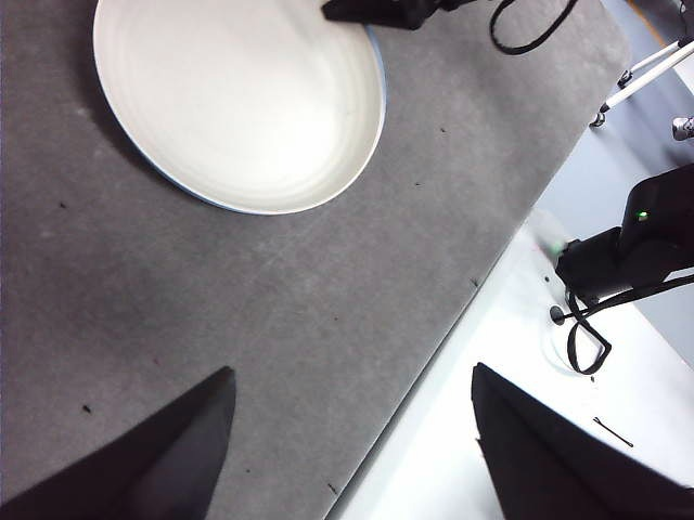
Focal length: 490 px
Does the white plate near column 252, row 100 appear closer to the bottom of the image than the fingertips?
No.
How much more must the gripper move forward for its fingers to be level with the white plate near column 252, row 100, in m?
Something like 0.303 m.
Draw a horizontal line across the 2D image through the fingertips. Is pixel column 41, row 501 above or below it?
In the 2D image, pixel column 41, row 501 is below the fingertips.
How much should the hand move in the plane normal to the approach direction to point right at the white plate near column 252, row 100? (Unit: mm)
It's 82 mm to the left and 53 mm up in the gripper's frame.
